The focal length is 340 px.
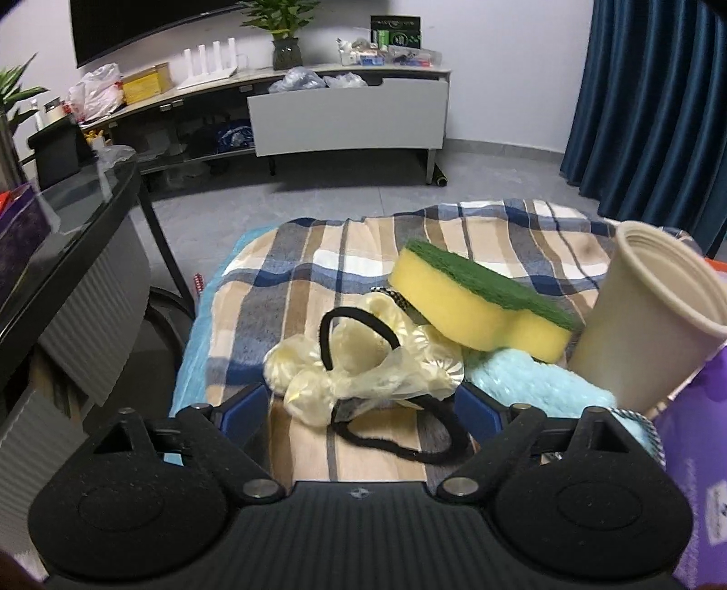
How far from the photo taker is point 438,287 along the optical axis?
0.157 m

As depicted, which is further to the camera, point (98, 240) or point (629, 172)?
point (629, 172)

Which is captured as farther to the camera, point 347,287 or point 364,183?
point 364,183

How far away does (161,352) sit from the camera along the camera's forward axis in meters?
0.673

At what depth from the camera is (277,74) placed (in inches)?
34.58

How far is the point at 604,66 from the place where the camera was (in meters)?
0.871

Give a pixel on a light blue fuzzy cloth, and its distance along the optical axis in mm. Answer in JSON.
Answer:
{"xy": [536, 381], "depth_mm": 153}

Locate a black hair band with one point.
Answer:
(400, 435)

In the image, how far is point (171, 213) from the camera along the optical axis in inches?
44.83

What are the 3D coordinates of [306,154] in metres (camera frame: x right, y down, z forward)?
(-0.256, -0.711, 1.425)

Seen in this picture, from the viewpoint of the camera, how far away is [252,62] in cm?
108.7

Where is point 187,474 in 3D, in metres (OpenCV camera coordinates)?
(-0.037, 0.035, 0.059)

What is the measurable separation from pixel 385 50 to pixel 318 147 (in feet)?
1.570

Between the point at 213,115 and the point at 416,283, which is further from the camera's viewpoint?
the point at 213,115

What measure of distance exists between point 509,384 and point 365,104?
988 mm

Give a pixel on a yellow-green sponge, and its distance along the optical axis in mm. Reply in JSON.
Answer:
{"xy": [477, 304], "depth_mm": 145}

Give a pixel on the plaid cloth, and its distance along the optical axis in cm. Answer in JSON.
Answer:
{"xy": [296, 276], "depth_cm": 25.0}

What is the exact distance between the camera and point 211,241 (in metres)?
0.998

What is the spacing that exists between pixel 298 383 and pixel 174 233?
1126 millimetres

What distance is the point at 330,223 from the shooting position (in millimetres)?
319

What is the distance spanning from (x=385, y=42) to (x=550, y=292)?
1282 mm

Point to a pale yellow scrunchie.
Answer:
(364,359)
